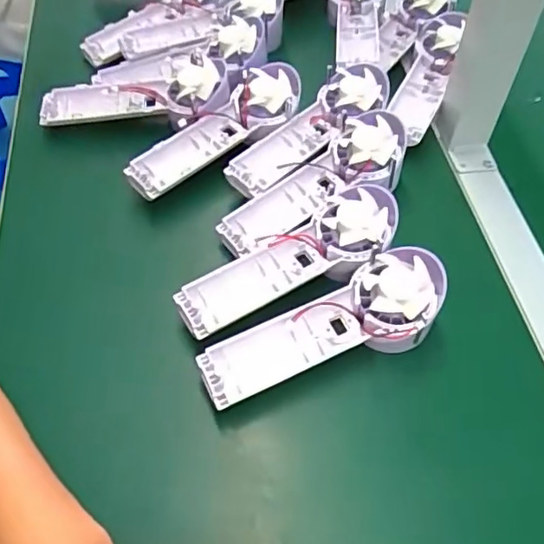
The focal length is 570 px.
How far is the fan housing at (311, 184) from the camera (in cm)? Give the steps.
Edges: (218, 224), (406, 140)
Real span ~ 17.4 cm
Span in pixels = sqrt((406 - 218)**2 + (224 - 140)**2) = 206 px
Distance from the camera = focal length * real span / span in pixels = 570 * 17.4 / 206 = 48.1 cm
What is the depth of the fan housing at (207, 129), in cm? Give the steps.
Edges: (131, 185), (298, 75)
Real span ~ 17.7 cm
Span in pixels = sqrt((298 - 131)**2 + (185 - 75)**2) = 200 px
Distance from the camera = focal length * real span / span in pixels = 570 * 17.7 / 200 = 50.4 cm
